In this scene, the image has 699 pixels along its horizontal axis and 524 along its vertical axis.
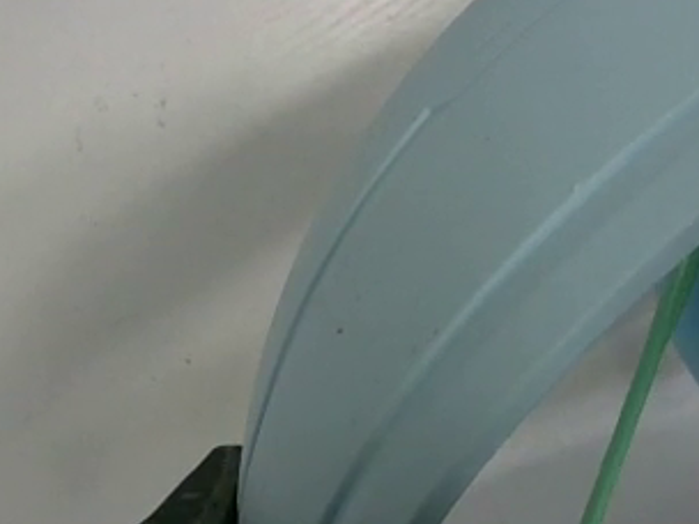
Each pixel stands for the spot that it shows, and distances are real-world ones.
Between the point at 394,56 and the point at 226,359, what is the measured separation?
4.32 inches

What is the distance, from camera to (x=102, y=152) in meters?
0.281

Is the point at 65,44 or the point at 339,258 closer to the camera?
the point at 339,258

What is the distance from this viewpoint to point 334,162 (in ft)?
0.938

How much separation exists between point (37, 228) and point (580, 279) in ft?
0.772

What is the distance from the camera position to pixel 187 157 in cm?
28.3

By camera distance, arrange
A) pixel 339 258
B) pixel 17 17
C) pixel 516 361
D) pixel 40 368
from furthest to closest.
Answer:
pixel 40 368, pixel 17 17, pixel 339 258, pixel 516 361

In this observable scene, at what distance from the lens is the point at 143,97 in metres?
0.279

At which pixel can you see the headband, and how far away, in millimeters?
(509, 244), 85 millimeters

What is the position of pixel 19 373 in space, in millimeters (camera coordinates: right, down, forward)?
(-110, 37, 294)

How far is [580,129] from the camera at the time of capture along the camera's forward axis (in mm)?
88

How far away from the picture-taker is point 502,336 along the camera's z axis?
83 millimetres

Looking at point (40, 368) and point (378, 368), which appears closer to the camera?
point (378, 368)

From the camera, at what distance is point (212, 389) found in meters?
0.299

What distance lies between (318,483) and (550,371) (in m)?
0.027

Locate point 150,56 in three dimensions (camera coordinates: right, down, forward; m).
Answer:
(-0.060, -0.061, 0.277)

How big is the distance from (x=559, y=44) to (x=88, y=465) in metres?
0.252

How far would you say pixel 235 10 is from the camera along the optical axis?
27.6 centimetres
